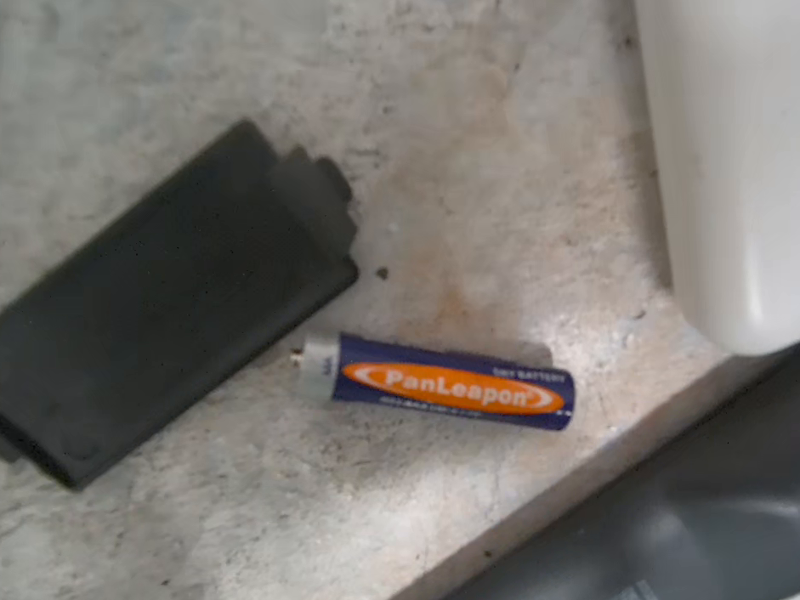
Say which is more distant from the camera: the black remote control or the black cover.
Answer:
The black remote control
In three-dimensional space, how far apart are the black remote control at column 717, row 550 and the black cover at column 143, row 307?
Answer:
10.1 centimetres
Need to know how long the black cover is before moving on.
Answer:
5.8 centimetres
